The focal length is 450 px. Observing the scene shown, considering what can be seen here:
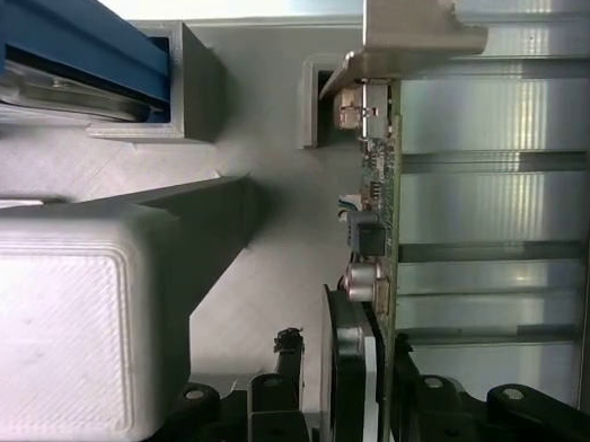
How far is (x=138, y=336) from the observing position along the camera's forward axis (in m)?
0.05

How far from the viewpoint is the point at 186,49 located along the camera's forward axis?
0.483ft

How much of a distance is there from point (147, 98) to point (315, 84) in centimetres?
5.3

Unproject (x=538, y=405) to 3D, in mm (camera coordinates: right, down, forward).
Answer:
(53, 40, 93)

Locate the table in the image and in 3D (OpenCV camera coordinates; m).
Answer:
(489, 213), at (0.086, -0.003, 0.191)

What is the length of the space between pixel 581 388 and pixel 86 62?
21.8 cm

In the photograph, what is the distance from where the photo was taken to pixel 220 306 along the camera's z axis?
0.20 metres

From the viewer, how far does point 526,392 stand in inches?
3.90

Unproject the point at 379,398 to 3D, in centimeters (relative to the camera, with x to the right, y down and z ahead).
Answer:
(2.3, 4.9, 12.0)

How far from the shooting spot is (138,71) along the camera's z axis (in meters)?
0.12

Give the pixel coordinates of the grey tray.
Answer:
[262, 268]

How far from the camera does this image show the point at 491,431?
9.4 cm

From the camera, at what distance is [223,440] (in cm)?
9.7

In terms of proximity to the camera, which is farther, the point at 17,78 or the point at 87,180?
the point at 87,180

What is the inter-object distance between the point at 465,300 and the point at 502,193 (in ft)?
0.17

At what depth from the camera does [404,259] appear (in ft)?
0.65

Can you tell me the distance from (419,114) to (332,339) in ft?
0.36
